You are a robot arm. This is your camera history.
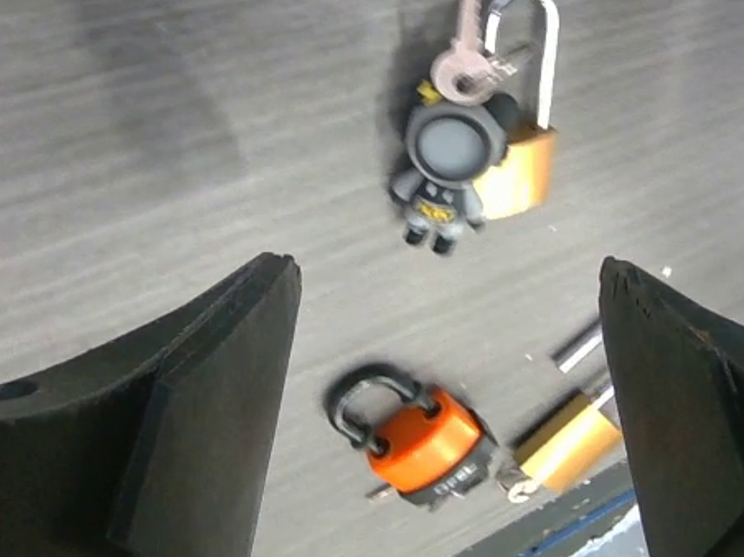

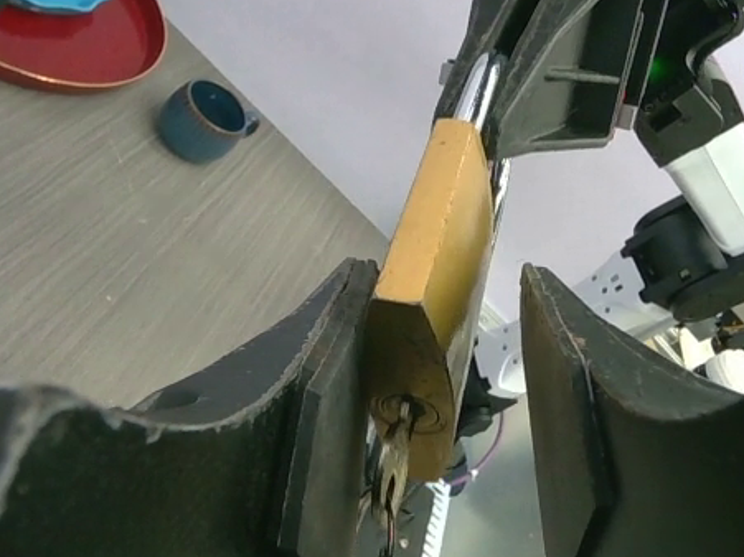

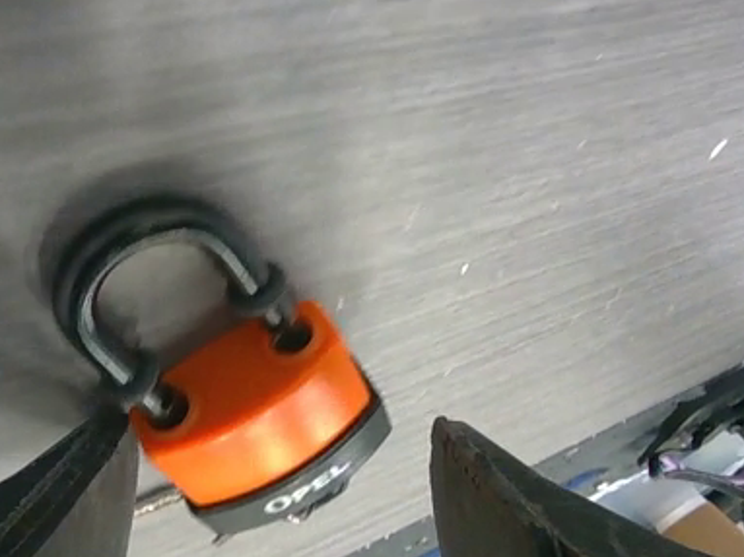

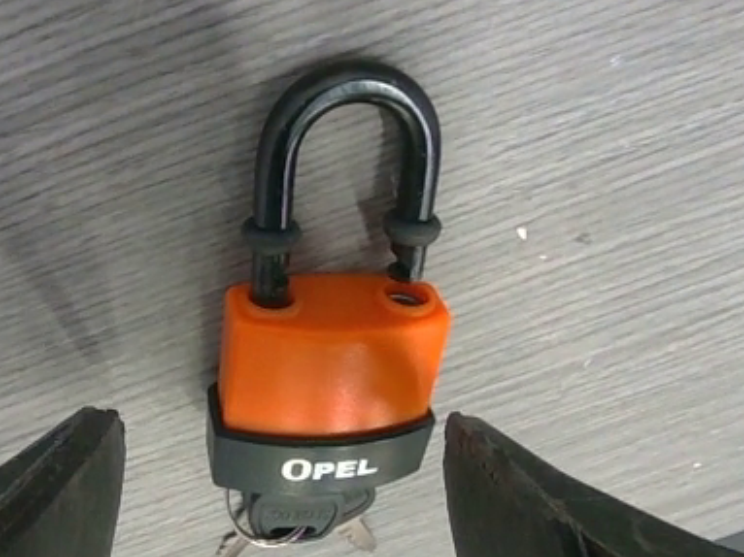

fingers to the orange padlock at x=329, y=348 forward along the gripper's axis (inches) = 0.2
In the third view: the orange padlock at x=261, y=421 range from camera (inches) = 5.4
